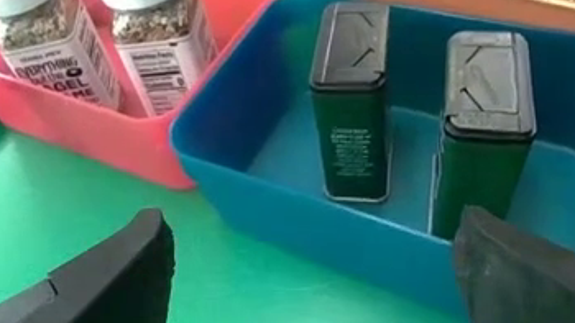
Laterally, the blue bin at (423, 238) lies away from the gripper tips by 45 mm right.
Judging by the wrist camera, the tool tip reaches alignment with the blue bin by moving down.
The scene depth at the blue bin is 184 mm.
